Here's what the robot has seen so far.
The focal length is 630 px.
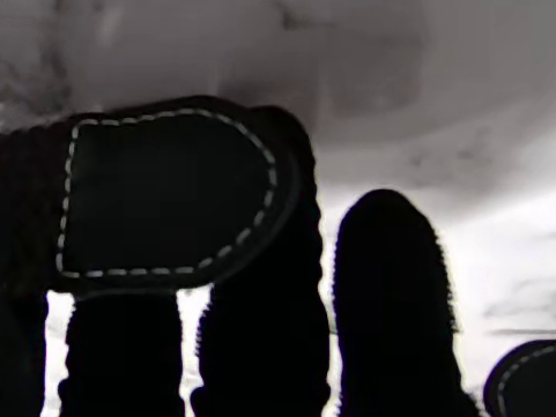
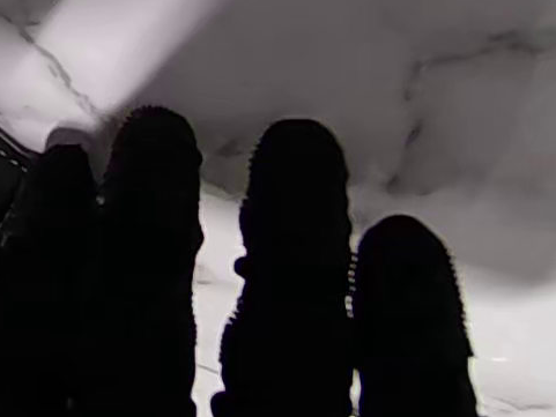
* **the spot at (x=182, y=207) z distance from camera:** 4.0 inches
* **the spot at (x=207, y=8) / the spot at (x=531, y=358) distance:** 4.3 inches
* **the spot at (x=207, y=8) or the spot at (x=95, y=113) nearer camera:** The spot at (x=207, y=8)
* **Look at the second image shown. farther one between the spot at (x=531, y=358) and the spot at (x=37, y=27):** The spot at (x=531, y=358)
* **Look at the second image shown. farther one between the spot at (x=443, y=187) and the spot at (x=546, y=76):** The spot at (x=443, y=187)
